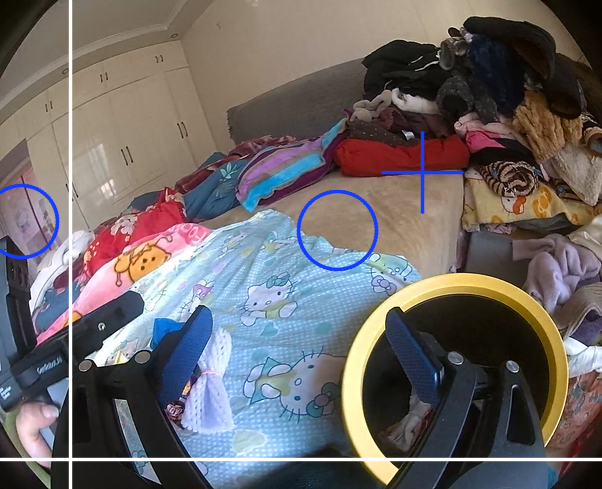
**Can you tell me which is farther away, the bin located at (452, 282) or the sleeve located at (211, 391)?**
The bin.

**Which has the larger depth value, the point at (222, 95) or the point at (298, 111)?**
The point at (222, 95).

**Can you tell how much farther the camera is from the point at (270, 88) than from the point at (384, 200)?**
1240 mm.

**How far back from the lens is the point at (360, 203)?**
624 mm.

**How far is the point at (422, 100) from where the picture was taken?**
672 mm.

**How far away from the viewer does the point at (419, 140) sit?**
715 mm.

